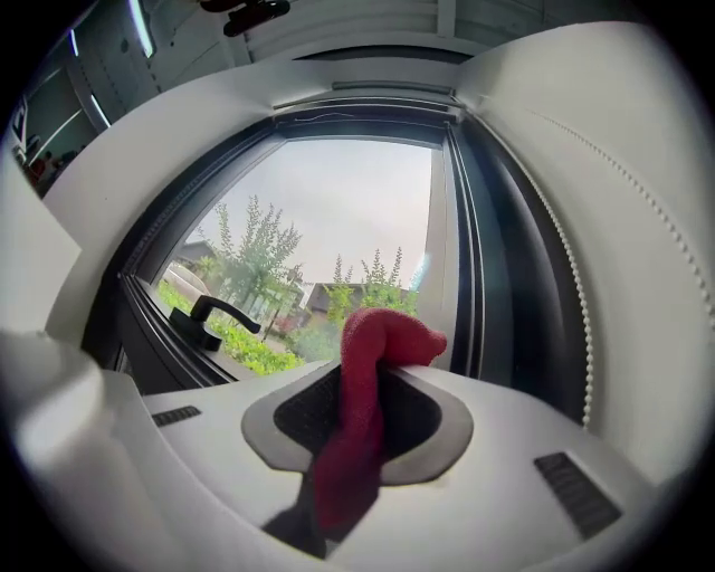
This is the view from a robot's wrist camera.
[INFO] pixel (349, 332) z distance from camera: 9.9 centimeters
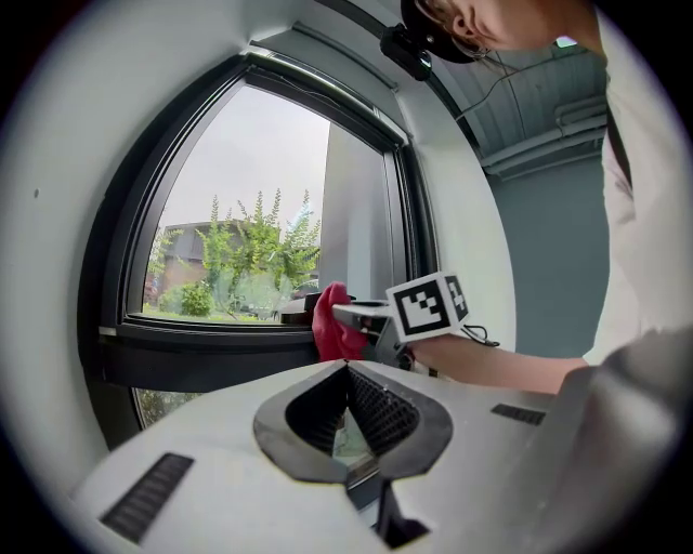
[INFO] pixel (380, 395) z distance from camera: 7.2 centimeters
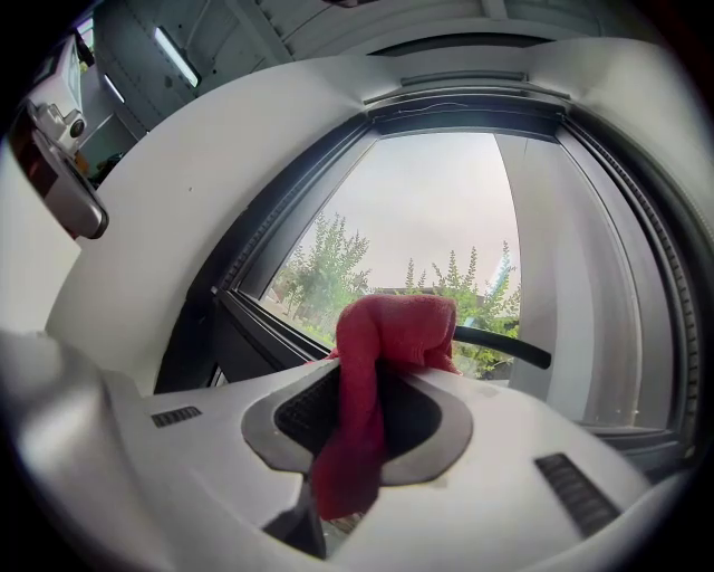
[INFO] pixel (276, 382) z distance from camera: 6.3 centimeters
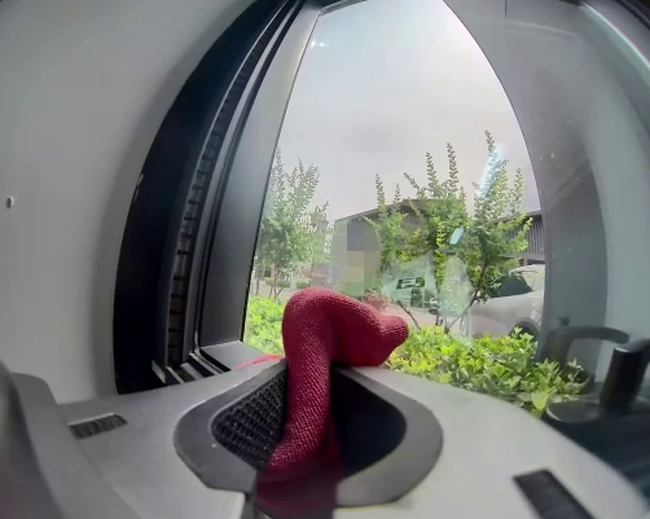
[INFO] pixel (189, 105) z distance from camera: 14.9 centimeters
